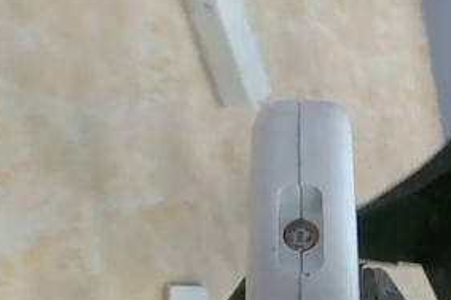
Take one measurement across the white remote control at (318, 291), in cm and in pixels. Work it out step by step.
Actual span ≈ 1.6 cm
Edge pixels: (246, 291), (359, 291)
Apparent span = 359 − 246 = 113 px
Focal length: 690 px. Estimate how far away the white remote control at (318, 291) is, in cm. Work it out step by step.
Depth = focal length × actual span / apparent span = 690 × 1.6 / 113 = 9.8 cm
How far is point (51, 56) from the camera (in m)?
0.343
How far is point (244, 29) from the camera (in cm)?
44.7
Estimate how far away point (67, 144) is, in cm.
34.8
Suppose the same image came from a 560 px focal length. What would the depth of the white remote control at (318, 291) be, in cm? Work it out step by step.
Depth = focal length × actual span / apparent span = 560 × 1.6 / 113 = 7.9 cm
